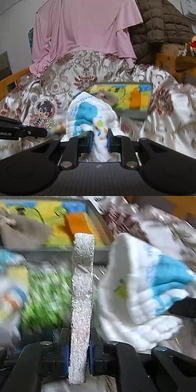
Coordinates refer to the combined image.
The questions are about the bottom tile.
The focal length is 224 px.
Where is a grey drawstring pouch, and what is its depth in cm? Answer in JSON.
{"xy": [24, 233], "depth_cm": 43.4}
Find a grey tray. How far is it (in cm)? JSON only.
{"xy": [28, 255], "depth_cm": 38.5}
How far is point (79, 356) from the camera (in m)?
0.11
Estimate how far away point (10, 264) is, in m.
0.32
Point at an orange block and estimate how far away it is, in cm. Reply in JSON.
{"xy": [79, 225], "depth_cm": 47.8}
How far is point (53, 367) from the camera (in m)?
0.10
